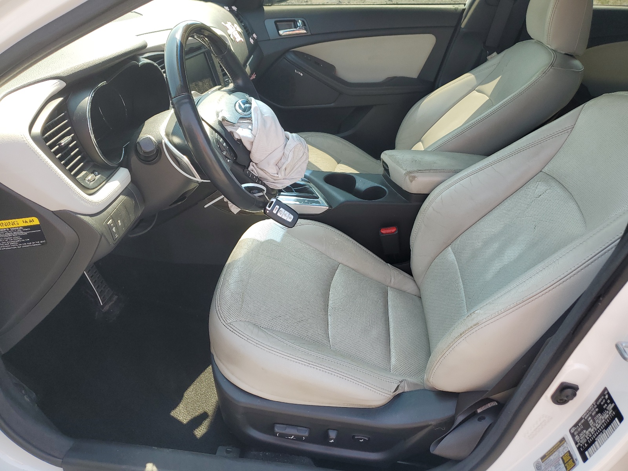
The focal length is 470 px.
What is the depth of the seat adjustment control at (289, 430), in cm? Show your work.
Edge pixels: (273, 429), (308, 434)
True size ≈ 7.3 cm
Size in the image = √((308 - 273)² + (434 - 429)²) = 35 px
Depth = focal length · true size / size in the image = 470 · 7.3 / 35 = 98.0 cm
